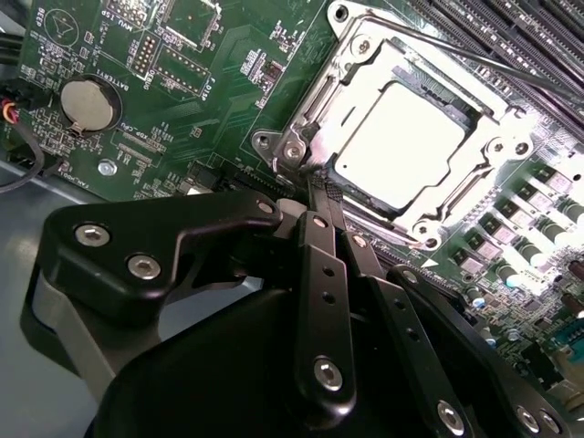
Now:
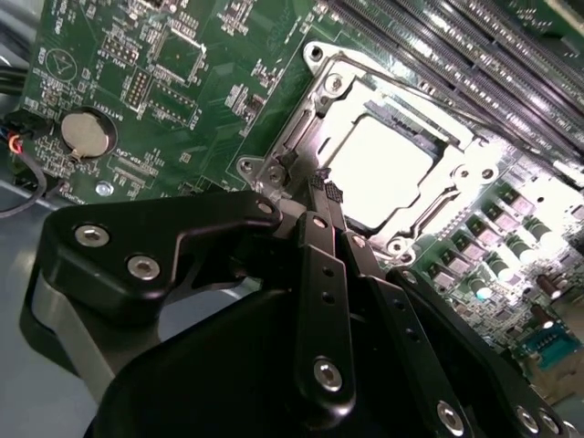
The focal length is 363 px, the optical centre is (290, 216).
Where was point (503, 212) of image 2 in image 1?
[537, 190]
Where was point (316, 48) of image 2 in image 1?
[341, 7]
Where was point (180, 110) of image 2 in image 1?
[191, 79]
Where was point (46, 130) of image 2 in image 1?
[44, 102]
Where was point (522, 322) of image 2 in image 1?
[552, 313]
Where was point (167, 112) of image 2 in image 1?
[177, 81]
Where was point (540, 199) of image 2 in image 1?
[577, 177]
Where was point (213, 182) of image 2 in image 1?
[226, 159]
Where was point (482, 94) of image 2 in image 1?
[519, 59]
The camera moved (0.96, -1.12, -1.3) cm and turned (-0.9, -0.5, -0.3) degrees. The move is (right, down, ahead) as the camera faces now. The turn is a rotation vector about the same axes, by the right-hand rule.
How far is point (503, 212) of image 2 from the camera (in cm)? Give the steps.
In image 1: (537, 190)
Lens distortion: small
Corrected for the turn = (537, 190) rotated by (0.9, 0.5, 0.3) degrees = (542, 185)
Shift in x = 542 - 503 = 39 px
Pixels from centre = 542 - 290 = 252 px
Depth = (focal length * move right - pixels from centre * move ahead) / shift = (363 * 0.96 - 252 * (-1.3)) / 39 = (348.48 - (-327.6)) / 39 = 676.08 / 39 = 17.3 cm
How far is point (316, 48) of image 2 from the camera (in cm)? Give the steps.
In image 1: (341, 7)
Lens distortion: small
Corrected for the turn = (341, 7) rotated by (0.9, 0.5, 0.3) degrees = (346, -1)
Shift in y = -1 - 48 = -49 px
Pixels from centre = -1 - 216 = -217 px
Depth = (focal length * move down - pixels from centre * move ahead) / shift = (363 * (-1.12) - (-217) * (-1.3)) / (-49) = (-406.56 - 282.1) / (-49) = -688.66 / (-49) = 14.1 cm
